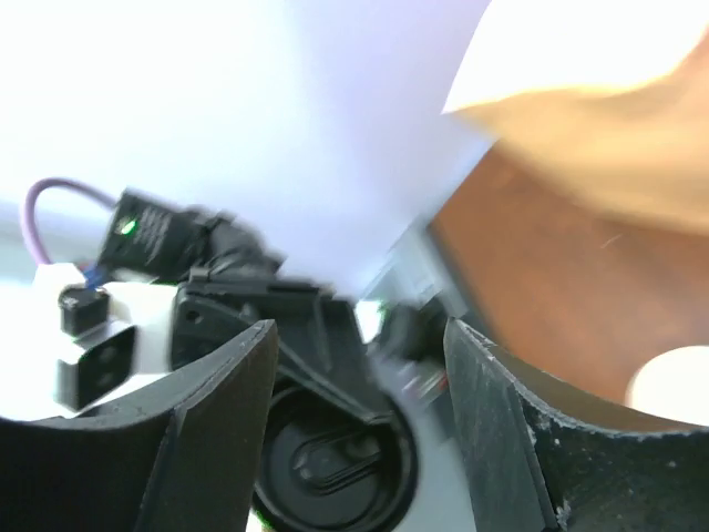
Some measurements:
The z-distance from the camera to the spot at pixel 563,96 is 31.4 cm.
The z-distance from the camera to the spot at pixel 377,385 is 22.9 cm.
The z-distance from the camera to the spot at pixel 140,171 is 68.1 cm.
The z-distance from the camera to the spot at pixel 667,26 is 24.7 cm.
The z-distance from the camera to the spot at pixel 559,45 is 31.1 cm.
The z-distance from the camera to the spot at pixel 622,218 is 52.3 cm.
